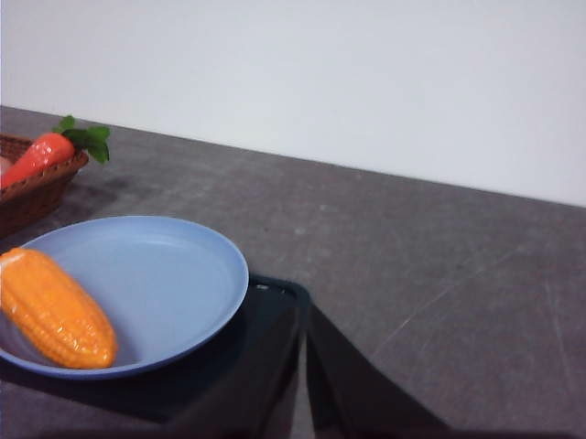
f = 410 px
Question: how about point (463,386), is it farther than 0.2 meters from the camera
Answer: yes

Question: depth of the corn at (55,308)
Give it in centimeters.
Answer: approx. 26.7 centimeters

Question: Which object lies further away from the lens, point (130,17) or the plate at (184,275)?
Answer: point (130,17)

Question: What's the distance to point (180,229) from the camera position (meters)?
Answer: approx. 0.416 meters

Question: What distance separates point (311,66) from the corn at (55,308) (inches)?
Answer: approx. 21.1 inches

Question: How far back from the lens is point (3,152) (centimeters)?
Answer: approx. 49.3 centimeters

